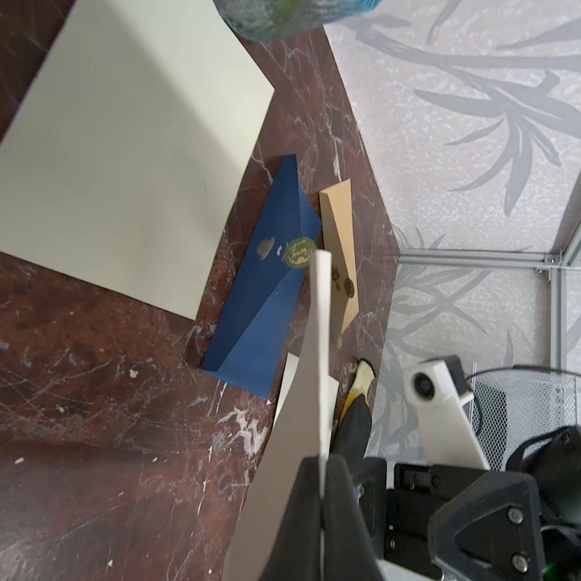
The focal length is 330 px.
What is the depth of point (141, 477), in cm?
22.5
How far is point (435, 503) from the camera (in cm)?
24.2
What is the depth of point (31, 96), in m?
0.15
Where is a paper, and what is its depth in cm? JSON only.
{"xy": [107, 190], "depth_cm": 18.9}
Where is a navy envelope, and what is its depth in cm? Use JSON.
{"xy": [249, 359], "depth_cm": 32.3}
